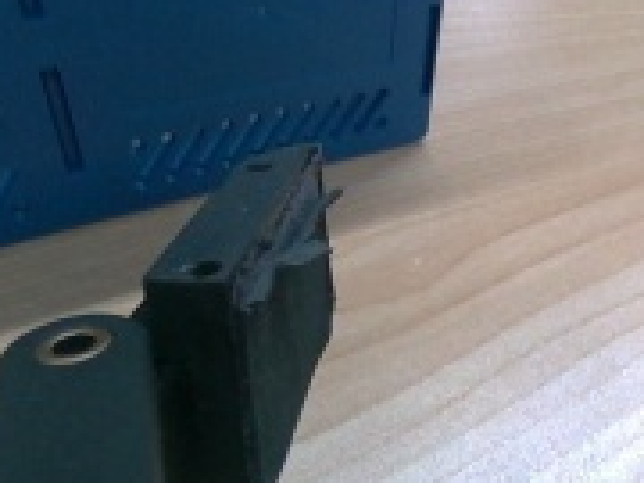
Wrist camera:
> Figure out whether point 305,431 or point 144,420 is nearer the camera.
Point 144,420.
> Figure out whether point 152,391 or point 398,98 is nearer the camera.
Point 152,391.
> Figure out whether point 506,144 or point 134,416 is nearer the camera.
Point 134,416.
> Now find how far point 506,144 is from point 305,431. No need to be exact.
100 mm.
